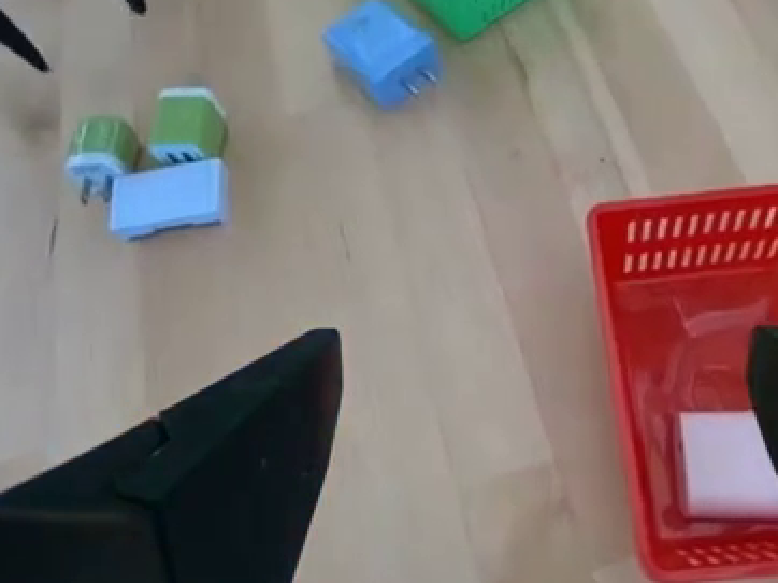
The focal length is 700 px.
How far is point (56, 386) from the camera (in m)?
0.358
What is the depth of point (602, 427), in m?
0.323
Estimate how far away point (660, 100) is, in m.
0.402
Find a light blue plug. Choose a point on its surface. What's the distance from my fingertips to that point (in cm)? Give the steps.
Where the fingertips would meet: pixel (556, 360), depth: about 10.9 cm
Light blue plug: pixel (379, 50), depth: about 40.4 cm
Forward = object depth - fingertip depth = 40.4 - 10.9 = 29.5 cm
Right of the fingertips: about -7.4 cm
Down from the fingertips: about -12.9 cm
Total distance = sqrt(forward^2 + right^2 + down^2) = sqrt(29.5^2 + (-7.4)^2 + (-12.9)^2) = 33.0 cm
